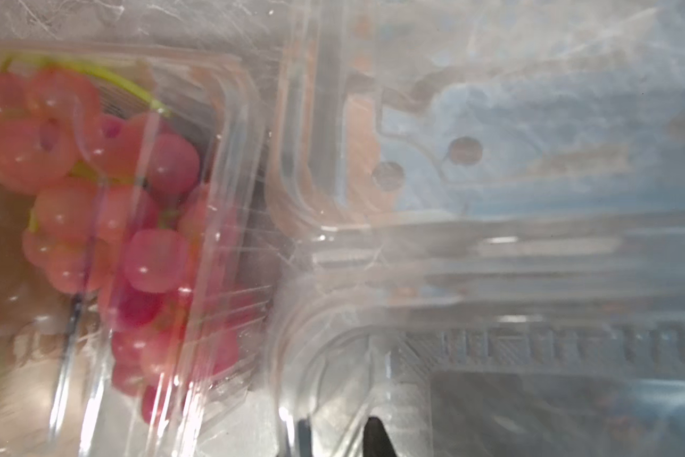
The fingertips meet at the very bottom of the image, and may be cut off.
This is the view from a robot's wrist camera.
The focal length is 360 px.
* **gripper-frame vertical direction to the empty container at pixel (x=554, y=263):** Up.
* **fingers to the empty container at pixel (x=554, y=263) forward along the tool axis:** 3.7 centimetres.
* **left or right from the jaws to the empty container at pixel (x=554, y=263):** Right.
